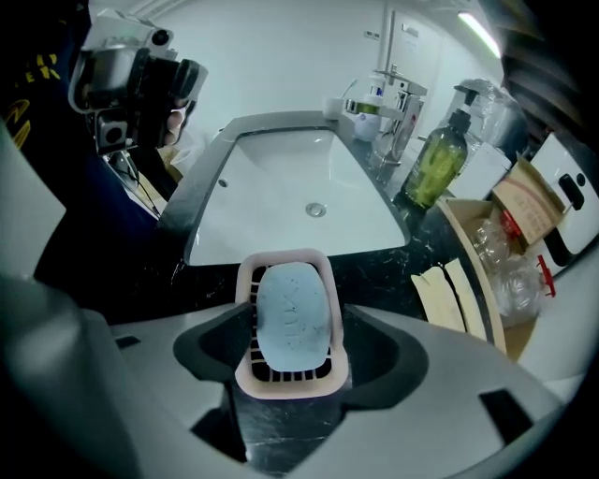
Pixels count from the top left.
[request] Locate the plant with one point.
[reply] can't see any plant
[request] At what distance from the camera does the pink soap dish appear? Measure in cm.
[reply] 12.7 cm
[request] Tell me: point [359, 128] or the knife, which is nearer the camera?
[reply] not in frame
